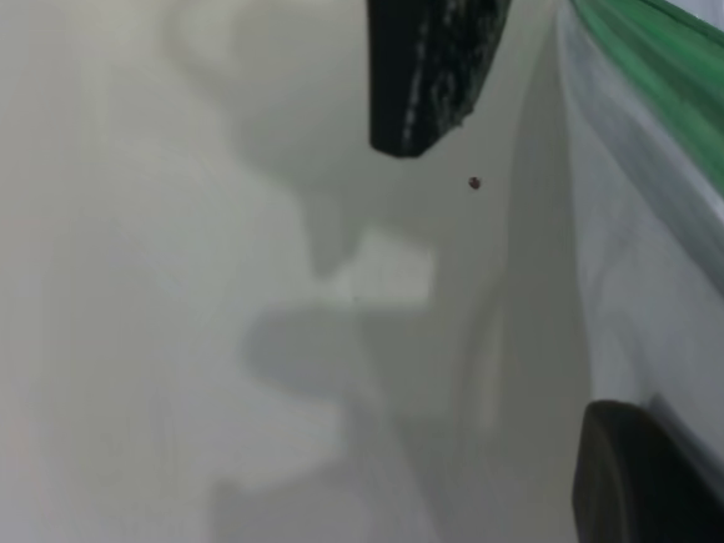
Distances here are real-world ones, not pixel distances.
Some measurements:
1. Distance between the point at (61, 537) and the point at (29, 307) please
Around 85 mm
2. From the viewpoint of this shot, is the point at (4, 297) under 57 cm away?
Yes
